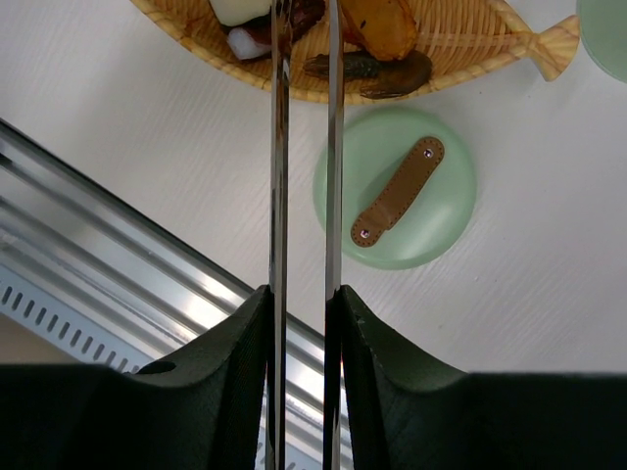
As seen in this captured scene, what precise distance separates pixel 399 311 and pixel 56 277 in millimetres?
270

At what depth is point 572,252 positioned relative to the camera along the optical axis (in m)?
0.27

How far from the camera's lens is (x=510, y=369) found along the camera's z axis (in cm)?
29.4

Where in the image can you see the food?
[377, 23]

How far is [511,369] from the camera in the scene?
0.29 m

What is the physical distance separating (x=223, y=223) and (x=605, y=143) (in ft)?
0.88

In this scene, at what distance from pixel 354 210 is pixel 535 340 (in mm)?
174

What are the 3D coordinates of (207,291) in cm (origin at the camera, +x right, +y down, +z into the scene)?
(-8.2, 4.1, 29.6)

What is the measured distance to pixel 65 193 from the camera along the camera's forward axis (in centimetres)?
28.7

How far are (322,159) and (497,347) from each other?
19.3 cm

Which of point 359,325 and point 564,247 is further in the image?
point 564,247

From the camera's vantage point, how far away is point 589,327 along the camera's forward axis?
0.923 feet

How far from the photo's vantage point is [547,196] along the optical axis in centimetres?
26.2

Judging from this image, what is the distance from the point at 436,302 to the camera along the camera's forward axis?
28.5cm

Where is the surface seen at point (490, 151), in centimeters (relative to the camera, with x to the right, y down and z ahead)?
(12.0, -5.9, 25.8)

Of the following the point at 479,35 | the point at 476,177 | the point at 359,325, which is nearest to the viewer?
the point at 359,325

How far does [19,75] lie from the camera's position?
0.885 ft
